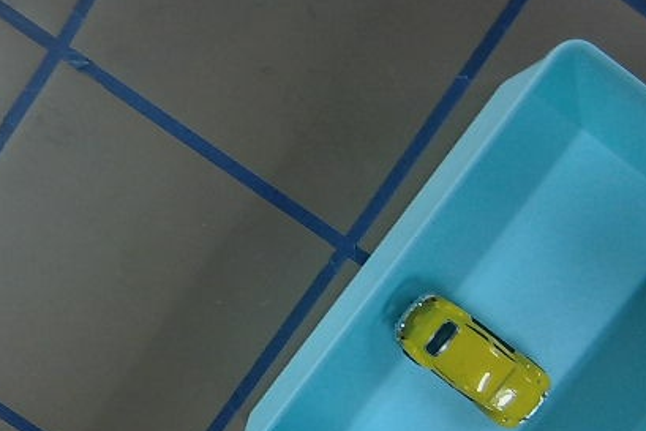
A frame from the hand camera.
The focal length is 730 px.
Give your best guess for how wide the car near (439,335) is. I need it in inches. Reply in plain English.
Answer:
Roughly 1.8 inches.
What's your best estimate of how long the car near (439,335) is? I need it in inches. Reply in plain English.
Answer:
Looks like 4.3 inches.
